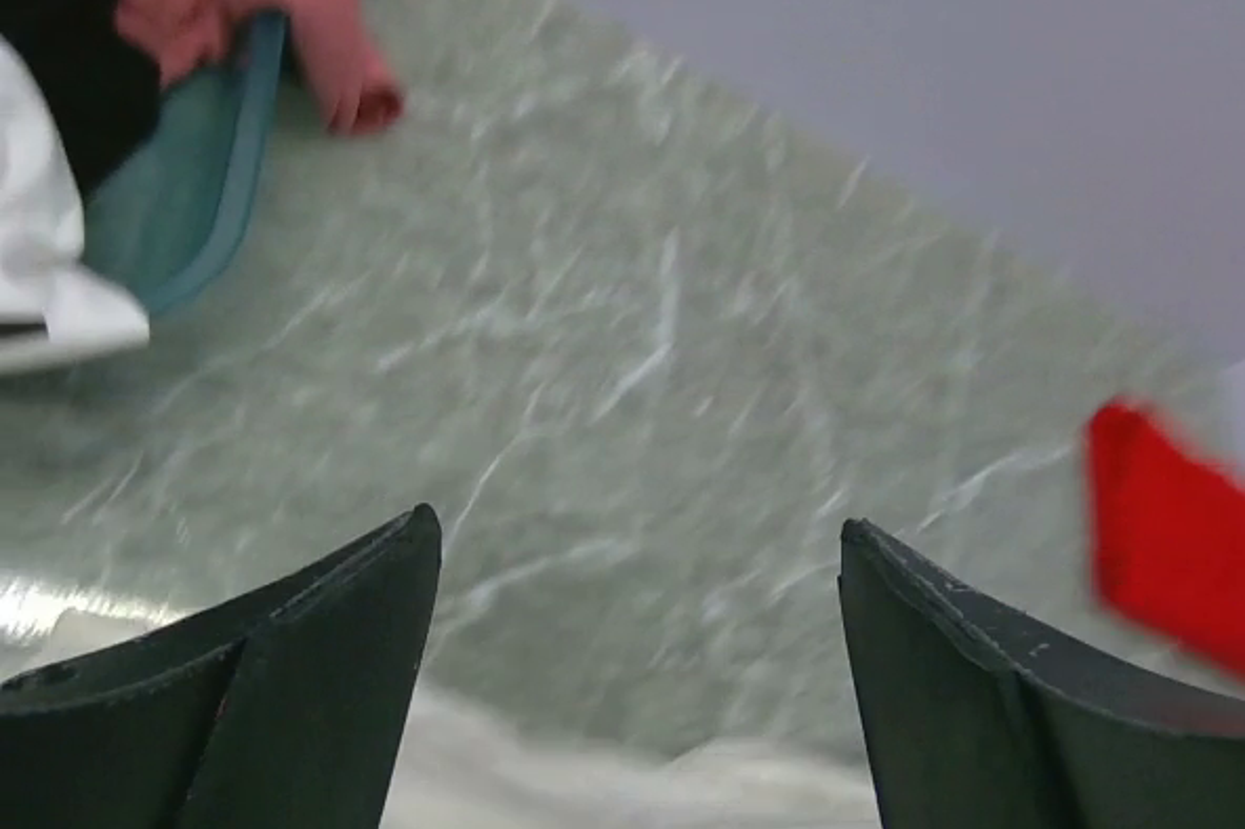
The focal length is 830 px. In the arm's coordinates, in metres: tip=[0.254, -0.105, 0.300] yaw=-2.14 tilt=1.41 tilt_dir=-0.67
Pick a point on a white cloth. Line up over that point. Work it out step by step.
White cloth: at (91, 316)
Going straight down, the gripper lands at: (319, 732)
Gap right in the image ≈ -0.120 m
Gap up in the image ≈ 0.115 m
Image right, in the arm's axes = (cos(yaw), sin(yaw)) = (cos(-2.14), sin(-2.14)) = (-0.539, -0.842)
Image up, in the arm's axes = (-sin(yaw), cos(yaw)) = (0.842, -0.539)
Move = gap right · image right + gap up · image up = -0.120 · (-0.539, -0.842) + 0.115 · (0.842, -0.539) = (0.162, 0.039) m
Goal = tip + move = (0.254, -0.105) + (0.162, 0.039) = (0.416, -0.066) m
Distance to move = √(0.162² + 0.039²) = 0.167 m
Lined up already (within 0.02 m)? 0.167 ≥ 0.02, so no
